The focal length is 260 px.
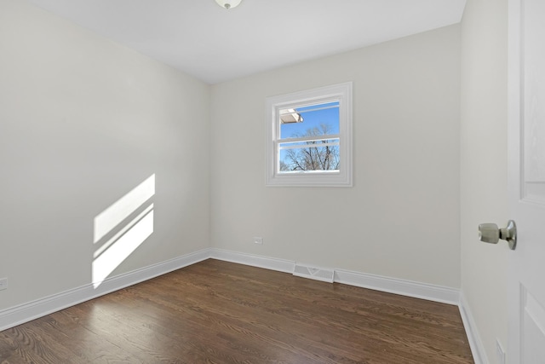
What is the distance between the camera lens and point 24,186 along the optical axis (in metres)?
2.17

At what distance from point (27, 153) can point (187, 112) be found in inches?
74.9

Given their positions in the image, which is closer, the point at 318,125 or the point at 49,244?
the point at 49,244

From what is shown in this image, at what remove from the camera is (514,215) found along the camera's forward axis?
2.27 ft

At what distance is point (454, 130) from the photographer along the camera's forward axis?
2504 mm

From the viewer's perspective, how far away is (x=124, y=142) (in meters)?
2.94

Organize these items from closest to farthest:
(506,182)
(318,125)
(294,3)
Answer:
(506,182)
(294,3)
(318,125)

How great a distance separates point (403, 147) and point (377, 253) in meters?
1.16

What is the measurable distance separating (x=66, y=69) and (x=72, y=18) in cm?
48

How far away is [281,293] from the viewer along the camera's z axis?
2.73m

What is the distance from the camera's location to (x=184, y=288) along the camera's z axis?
287 cm

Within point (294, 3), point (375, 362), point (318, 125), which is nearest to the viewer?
point (375, 362)

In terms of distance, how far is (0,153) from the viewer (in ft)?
6.71

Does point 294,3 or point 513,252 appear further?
point 294,3

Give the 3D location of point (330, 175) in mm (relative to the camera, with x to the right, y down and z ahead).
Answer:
(694, -81, 3129)

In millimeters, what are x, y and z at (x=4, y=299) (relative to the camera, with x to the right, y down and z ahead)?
(-2107, 924, 2068)

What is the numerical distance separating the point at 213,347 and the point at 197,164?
2.60 metres

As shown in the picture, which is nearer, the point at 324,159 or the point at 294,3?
the point at 294,3

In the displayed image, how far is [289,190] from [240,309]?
1554 mm

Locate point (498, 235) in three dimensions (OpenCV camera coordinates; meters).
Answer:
(0.61, 0.15, 0.71)

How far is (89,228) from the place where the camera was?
261cm

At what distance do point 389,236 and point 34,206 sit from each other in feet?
10.9

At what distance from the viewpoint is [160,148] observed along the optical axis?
334 cm
